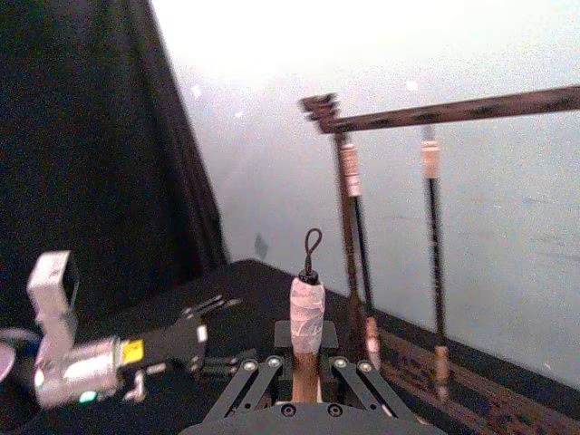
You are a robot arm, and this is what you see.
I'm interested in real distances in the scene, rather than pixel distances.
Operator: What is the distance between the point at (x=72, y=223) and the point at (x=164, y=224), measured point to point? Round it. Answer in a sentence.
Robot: The estimated distance from the point at (x=164, y=224) to the point at (x=72, y=223) is 22 centimetres.
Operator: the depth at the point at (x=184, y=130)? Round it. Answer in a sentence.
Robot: Seen from the camera, the point at (x=184, y=130) lies at a depth of 97 centimetres.
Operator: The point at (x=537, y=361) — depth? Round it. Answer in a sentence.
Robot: The z-distance from the camera to the point at (x=537, y=361) is 43 centimetres.
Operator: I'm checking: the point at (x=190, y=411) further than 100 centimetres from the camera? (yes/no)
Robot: no
